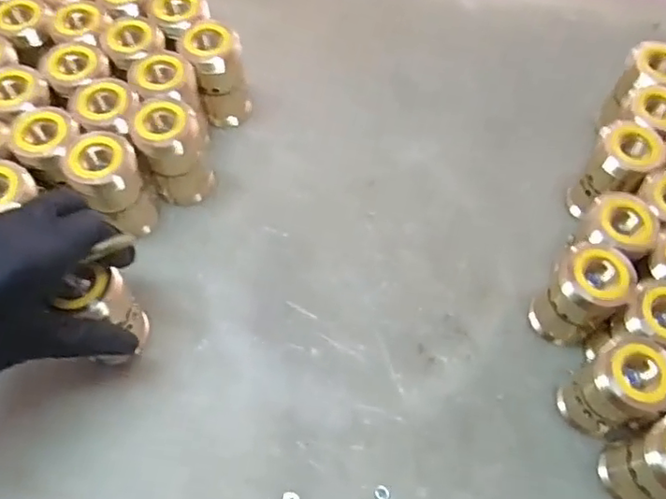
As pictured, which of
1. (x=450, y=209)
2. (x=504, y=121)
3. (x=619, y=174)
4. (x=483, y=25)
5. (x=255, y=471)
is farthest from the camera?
(x=483, y=25)

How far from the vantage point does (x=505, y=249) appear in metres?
0.41

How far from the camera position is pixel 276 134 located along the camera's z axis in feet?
1.53

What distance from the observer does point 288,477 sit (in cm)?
33.8

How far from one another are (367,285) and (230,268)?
95mm

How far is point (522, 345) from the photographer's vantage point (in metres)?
0.38

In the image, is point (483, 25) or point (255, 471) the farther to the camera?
point (483, 25)

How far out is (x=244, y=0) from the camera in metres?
0.55

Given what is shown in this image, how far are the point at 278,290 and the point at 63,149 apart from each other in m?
0.16

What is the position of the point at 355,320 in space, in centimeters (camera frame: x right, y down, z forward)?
(1.6, 4.7, 38.9)

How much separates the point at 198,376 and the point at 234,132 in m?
0.20

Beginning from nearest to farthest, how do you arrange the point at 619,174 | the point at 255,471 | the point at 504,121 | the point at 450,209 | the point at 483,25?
the point at 255,471 < the point at 619,174 < the point at 450,209 < the point at 504,121 < the point at 483,25

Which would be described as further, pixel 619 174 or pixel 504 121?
pixel 504 121

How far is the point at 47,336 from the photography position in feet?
0.97

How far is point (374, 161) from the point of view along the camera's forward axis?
0.45 meters

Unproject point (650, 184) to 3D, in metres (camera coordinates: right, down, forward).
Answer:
(0.203, -0.041, 0.360)

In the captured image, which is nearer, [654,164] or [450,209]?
[654,164]

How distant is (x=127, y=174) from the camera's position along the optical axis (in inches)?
14.65

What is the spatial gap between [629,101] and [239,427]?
0.34 metres

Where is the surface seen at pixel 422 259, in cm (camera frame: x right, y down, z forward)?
(6.4, 0.7, 41.3)

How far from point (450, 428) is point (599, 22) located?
39.7 centimetres

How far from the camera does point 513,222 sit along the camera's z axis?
42.1 centimetres

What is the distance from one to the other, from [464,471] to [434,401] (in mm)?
45
